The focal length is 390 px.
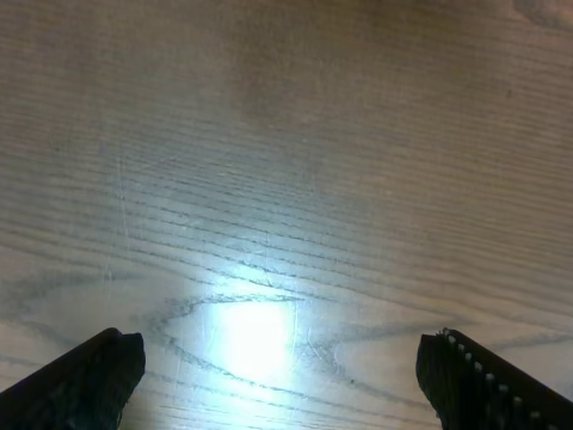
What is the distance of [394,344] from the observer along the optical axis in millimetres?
264

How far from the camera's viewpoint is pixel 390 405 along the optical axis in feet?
0.922

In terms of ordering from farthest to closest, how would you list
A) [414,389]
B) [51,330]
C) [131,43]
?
[414,389]
[51,330]
[131,43]

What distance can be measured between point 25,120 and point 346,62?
0.174m

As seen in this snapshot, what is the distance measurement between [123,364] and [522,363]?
0.942 ft

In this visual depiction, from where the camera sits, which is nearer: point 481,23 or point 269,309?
point 481,23

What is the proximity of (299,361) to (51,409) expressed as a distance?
8.51 inches

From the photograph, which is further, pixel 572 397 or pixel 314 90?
pixel 572 397

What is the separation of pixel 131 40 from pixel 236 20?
54 mm

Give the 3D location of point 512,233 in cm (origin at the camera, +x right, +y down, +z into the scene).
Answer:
(14.2, 1.2, 24.3)

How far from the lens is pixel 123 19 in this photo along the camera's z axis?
19.2 cm

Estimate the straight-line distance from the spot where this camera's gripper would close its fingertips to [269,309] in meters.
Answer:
0.157

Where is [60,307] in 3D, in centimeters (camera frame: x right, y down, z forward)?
(-14.2, 5.8, 24.0)

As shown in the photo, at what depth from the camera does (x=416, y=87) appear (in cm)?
21.2

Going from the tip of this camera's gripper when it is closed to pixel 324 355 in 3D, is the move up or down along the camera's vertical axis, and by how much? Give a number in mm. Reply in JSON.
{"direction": "down", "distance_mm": 61}

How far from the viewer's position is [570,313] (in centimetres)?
26.6

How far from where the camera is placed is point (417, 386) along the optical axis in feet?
0.908

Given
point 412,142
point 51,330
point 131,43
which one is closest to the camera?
point 131,43

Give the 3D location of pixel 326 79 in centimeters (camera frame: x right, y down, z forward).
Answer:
(2.1, -7.2, 20.8)

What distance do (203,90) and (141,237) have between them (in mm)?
93

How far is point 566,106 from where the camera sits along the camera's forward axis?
22.1 centimetres

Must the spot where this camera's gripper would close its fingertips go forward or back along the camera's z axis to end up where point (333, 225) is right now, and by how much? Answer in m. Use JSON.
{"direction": "forward", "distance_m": 0.139}

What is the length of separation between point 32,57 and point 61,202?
77 millimetres

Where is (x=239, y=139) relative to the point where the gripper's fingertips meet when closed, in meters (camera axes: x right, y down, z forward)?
(-0.024, -0.076, 0.119)

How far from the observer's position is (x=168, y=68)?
0.201 meters

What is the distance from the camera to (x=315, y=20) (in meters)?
0.198

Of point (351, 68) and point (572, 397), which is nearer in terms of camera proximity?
point (351, 68)
